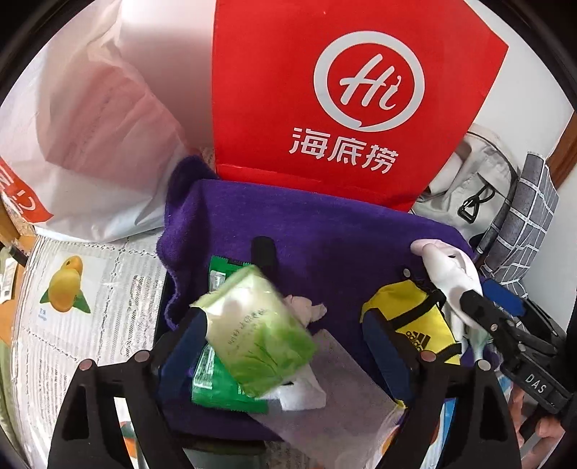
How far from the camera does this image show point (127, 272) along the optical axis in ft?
0.564

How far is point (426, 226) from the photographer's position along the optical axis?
0.766 ft

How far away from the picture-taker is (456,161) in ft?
0.640

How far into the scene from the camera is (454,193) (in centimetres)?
22.0

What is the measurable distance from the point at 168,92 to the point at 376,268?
1.056 ft

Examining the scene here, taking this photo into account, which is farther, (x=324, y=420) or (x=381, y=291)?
(x=381, y=291)

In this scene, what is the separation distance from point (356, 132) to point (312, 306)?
15.1 cm

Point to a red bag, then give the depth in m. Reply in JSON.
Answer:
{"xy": [343, 90], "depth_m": 0.122}

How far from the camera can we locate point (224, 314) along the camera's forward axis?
134 mm

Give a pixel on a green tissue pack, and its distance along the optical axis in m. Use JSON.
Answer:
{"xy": [256, 336], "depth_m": 0.130}

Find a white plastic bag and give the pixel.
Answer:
[90, 126]

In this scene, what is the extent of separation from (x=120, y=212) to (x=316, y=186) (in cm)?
18.3

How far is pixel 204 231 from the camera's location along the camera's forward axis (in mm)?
189

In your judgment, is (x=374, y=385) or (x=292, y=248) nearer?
(x=374, y=385)

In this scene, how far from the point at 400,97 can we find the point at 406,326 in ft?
0.597

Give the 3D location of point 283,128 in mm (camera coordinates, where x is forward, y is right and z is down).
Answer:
(155, -1, -95)

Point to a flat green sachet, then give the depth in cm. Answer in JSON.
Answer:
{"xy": [216, 386], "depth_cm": 12.5}

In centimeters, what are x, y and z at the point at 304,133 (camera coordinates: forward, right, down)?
(15.8, 1.6, -9.3)

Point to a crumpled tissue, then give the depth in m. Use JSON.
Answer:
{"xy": [307, 307], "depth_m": 0.172}

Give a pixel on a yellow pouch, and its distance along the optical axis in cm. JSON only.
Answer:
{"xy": [415, 321], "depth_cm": 15.9}

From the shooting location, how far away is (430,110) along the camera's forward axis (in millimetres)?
123

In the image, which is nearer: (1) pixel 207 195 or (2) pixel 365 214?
(1) pixel 207 195

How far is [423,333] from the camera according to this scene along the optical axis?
5.85 inches
